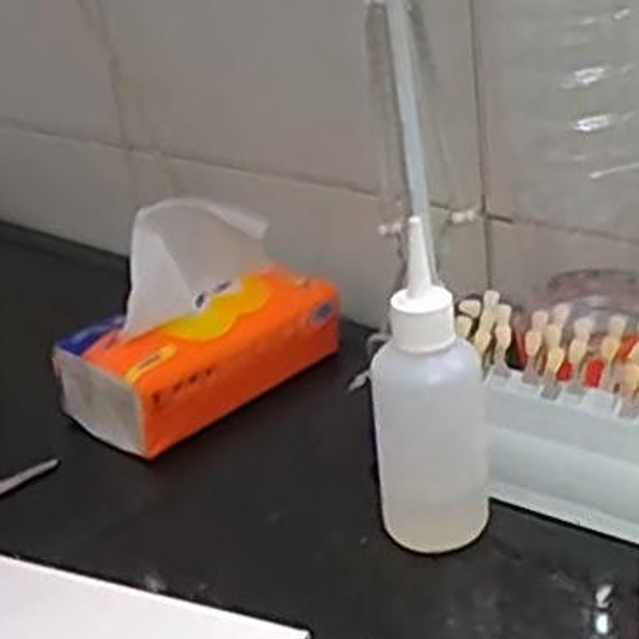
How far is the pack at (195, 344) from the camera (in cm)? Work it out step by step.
Edges: (79, 427), (329, 282)
Real size ≈ 20.1 cm
Apparent size = √((329 − 79)² + (427 − 282)²) = 289 px
Focal length ≈ 1050 px
Distance = focal length × real size ÷ apparent size = 1050 × 20.1 ÷ 289 = 73.0 cm
